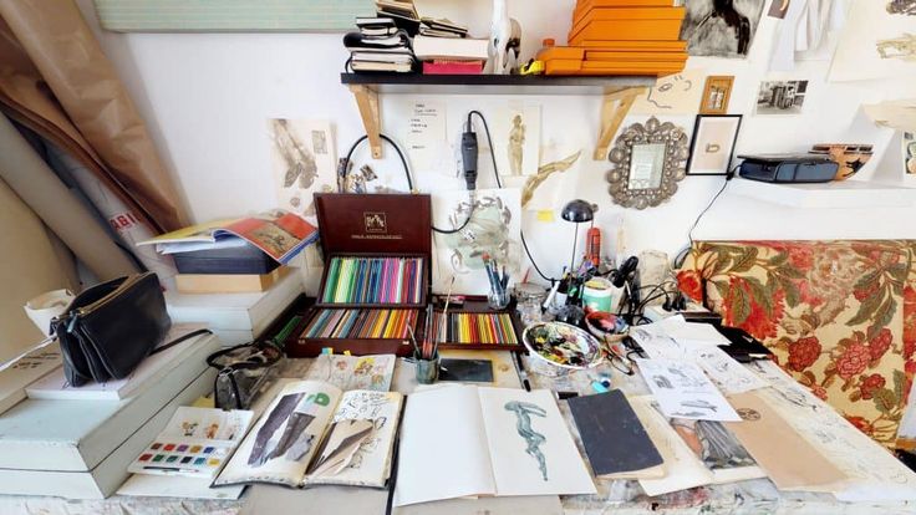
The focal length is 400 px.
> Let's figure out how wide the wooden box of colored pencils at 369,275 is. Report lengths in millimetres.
323mm or so.
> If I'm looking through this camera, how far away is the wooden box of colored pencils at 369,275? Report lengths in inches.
Around 47.8in.
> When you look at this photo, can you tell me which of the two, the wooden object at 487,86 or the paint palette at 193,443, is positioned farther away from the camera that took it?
Looks like the wooden object.
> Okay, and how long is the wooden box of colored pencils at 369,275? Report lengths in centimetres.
close to 48.8cm
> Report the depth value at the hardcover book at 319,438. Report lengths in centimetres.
About 76.5cm from the camera.
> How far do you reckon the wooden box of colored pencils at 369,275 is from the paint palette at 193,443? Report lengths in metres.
About 0.589m apart.
